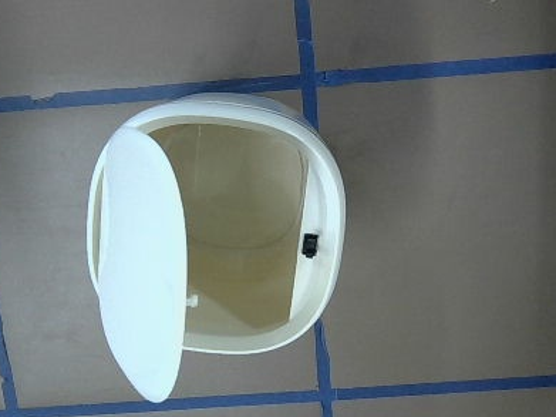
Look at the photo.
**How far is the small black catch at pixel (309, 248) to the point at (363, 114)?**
They're about 6.0 inches apart.

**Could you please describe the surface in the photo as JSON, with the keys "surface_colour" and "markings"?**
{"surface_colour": "greyish brown", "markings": "blue tape lines forming a grid"}

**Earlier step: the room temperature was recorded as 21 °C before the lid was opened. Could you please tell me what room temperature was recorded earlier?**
It was 21 °C.

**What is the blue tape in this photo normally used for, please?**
It is normally used for masking or marking out areas on a surface.

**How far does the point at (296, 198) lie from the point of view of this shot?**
Depth: 18.1 inches.

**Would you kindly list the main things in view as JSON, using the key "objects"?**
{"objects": ["white rounded container with an open lid", "small black catch on the container's rim", "blue tape"]}

